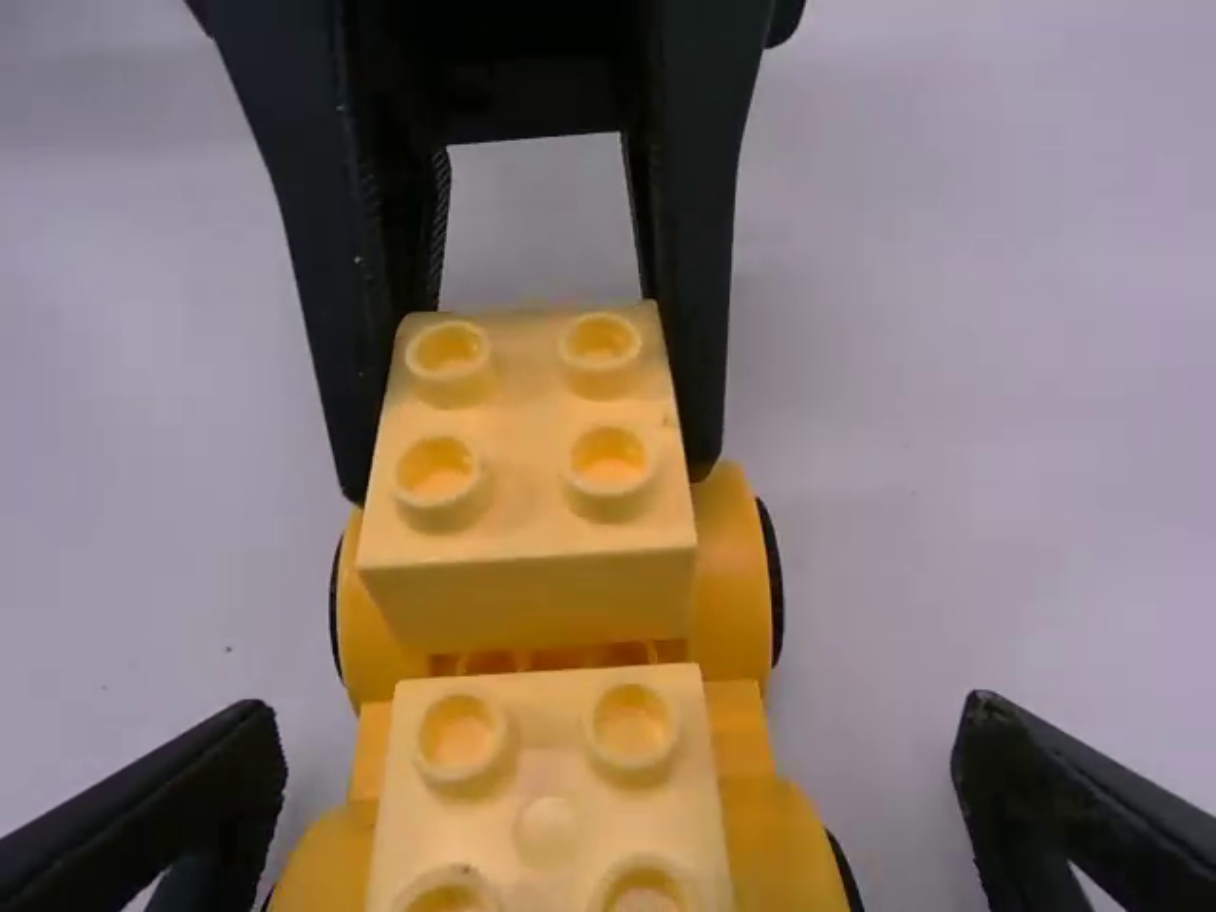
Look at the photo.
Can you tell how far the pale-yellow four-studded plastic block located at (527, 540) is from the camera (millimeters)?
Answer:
Roughly 74 mm from the viewpoint.
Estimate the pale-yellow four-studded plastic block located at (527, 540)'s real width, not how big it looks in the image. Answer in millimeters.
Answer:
Best guess: 33 mm.
